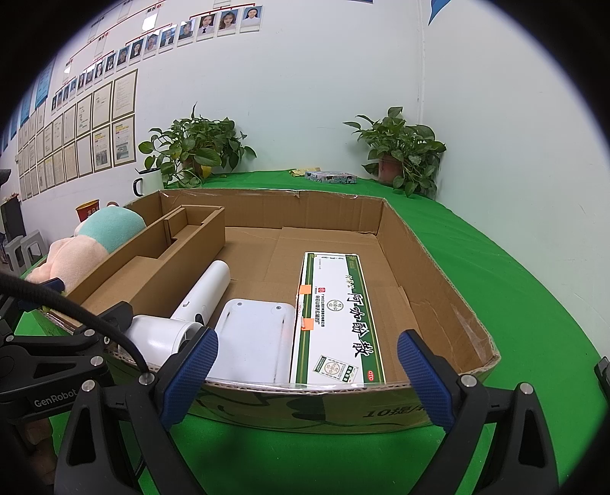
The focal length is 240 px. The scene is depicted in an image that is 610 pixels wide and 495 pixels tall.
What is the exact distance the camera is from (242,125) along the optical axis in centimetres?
102.7

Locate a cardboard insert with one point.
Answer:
(153, 266)

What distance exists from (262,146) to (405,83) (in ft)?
2.728

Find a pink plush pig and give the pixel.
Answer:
(76, 248)

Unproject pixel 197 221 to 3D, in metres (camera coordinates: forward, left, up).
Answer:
(0.339, 0.173, 0.066)

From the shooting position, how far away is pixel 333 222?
0.421 meters

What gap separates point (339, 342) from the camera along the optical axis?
16.0cm

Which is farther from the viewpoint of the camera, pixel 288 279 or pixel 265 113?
pixel 265 113

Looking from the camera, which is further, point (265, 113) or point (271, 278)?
point (265, 113)

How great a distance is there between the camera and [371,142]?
0.881 meters

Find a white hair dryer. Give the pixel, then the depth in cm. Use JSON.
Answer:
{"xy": [190, 305], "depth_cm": 18.0}

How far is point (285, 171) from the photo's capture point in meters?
1.119

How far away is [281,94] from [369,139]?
0.510 meters

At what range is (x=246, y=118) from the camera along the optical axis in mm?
1011

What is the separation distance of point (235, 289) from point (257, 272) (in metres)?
0.044

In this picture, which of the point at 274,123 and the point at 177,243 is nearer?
the point at 177,243

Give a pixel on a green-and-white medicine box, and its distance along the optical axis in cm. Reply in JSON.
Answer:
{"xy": [336, 316], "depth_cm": 18.2}

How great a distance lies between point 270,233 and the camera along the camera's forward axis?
0.410 metres

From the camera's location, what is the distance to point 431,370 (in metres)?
0.073

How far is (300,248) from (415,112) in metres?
1.122

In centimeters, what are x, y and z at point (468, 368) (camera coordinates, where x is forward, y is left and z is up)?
(12.3, -11.3, -7.4)

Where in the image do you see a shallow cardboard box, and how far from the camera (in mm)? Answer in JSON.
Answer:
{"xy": [434, 269], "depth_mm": 202}
